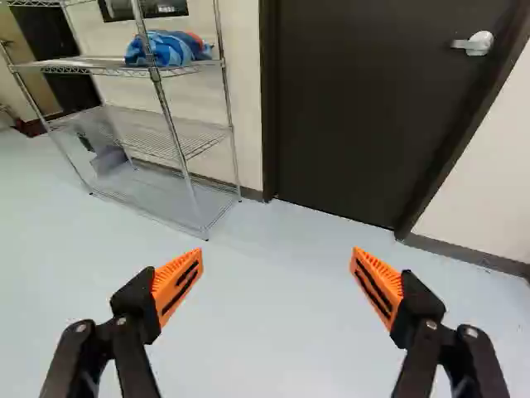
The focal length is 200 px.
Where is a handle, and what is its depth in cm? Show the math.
Pixel: (476, 43)
Edges: (472, 35), (472, 55)
Size in the image = 55 - 35 = 20 px
Real size ≈ 6.5 cm
Distance = focal length × real size / size in the image = 200 × 6.5 / 20 = 65.0 cm
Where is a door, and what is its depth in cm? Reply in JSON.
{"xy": [356, 108], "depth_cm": 91.0}
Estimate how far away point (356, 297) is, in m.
0.947
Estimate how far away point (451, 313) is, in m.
0.886
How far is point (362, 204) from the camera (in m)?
1.218
